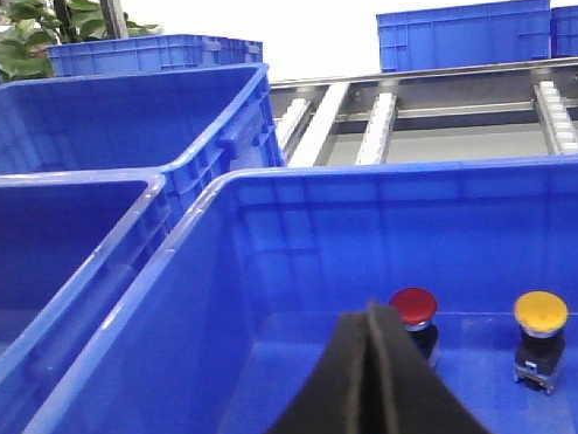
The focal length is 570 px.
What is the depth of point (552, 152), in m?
0.87
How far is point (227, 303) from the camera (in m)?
0.49
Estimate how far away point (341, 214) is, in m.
0.51
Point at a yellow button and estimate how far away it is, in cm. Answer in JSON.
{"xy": [541, 312], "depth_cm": 43.6}
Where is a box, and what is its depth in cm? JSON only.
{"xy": [505, 32], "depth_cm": 143.7}
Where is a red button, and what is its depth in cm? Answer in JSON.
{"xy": [416, 304], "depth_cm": 46.1}
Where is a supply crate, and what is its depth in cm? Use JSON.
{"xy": [162, 53], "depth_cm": 159.2}
